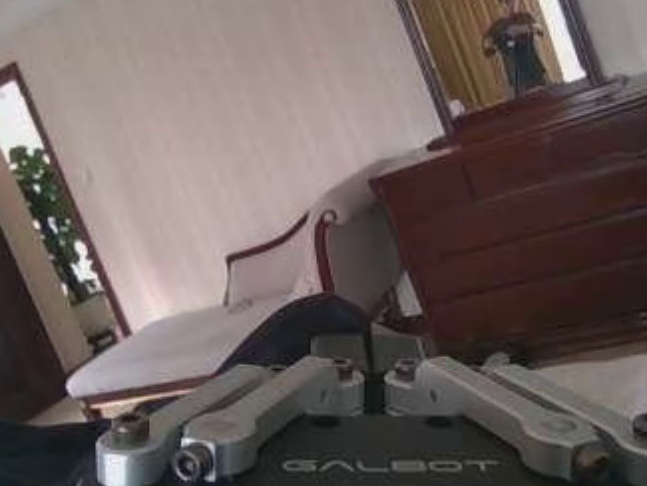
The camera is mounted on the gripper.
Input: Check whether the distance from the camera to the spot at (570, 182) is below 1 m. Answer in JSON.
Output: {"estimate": false}
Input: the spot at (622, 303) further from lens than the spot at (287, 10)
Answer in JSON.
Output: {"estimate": false}
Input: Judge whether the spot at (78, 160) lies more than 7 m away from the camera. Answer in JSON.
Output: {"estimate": false}
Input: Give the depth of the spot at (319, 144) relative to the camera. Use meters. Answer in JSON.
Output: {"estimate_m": 3.77}
